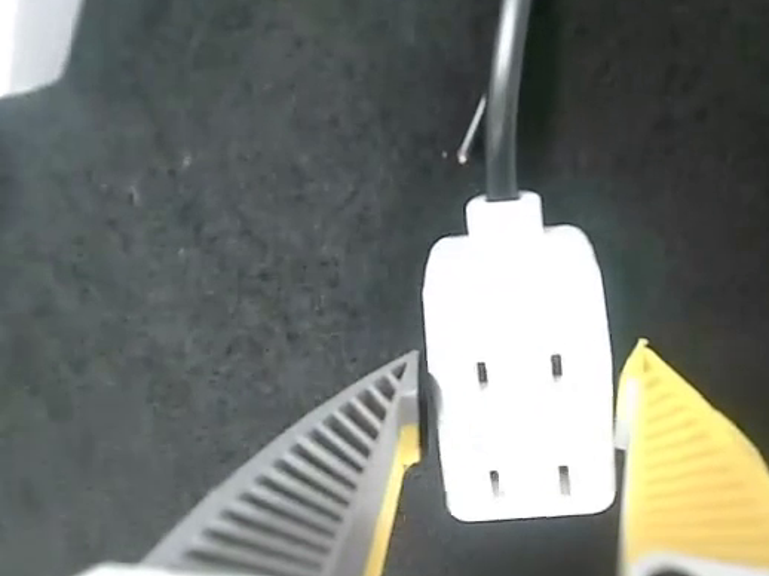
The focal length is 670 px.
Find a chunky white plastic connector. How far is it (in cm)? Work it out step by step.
Position in the image: (512, 291)
Endpoints: (504, 203), (535, 517)
Size in pixels = √((535 - 504)² + (517 - 203)²) = 316 px
Physical size ≈ 5.2 cm
Depth = focal length · physical size / size in pixels = 670 · 5.2 / 316 = 11.0 cm
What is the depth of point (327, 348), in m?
0.13
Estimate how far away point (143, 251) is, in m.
0.12
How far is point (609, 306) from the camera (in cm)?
12.7
